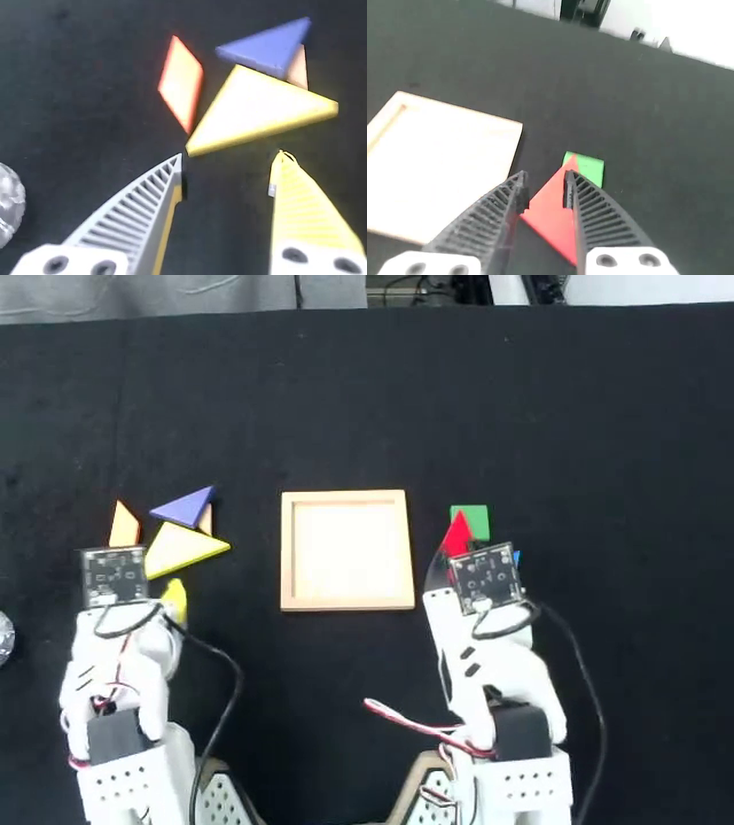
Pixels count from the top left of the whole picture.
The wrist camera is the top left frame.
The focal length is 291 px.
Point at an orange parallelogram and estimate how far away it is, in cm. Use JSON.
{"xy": [180, 82], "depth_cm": 21.2}
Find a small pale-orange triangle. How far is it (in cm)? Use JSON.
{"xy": [298, 68], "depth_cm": 20.7}
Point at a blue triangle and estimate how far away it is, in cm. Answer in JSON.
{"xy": [265, 46], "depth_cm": 21.7}
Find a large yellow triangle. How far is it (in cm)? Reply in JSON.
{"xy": [256, 108], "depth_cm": 19.5}
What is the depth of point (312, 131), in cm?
18.8
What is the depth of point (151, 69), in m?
0.231
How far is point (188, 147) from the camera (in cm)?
19.5
